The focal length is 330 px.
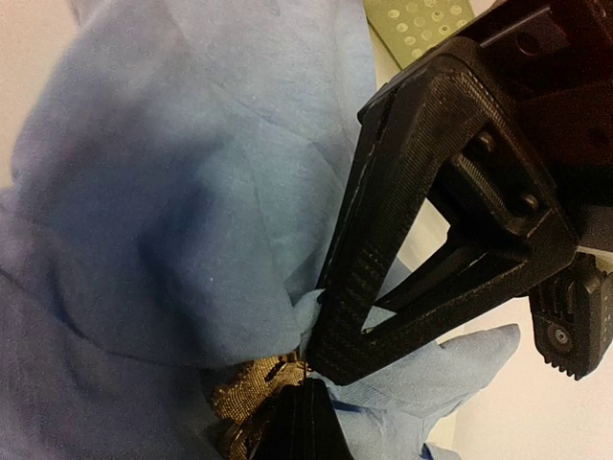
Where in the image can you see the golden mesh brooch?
(247, 391)

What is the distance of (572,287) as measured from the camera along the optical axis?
9.1cm

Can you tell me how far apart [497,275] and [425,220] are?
179 mm

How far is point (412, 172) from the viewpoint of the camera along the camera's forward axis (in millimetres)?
64

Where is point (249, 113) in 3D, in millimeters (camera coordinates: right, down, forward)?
(-18, -41, 111)

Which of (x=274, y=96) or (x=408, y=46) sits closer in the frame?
(x=274, y=96)

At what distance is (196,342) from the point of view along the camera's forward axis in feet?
0.249

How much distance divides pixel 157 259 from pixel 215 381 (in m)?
0.036

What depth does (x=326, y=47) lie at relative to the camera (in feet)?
0.501

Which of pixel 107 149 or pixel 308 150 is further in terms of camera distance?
pixel 308 150

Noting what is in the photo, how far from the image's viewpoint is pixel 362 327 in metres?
0.077

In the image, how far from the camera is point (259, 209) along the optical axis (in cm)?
10.0

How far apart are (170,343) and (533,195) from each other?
3.69 inches

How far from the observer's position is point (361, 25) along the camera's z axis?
0.649 ft

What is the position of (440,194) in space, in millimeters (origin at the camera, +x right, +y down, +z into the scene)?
(40, -10, 88)

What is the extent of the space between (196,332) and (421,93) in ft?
0.244

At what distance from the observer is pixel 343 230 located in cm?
8.7

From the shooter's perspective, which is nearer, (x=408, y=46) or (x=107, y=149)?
(x=107, y=149)
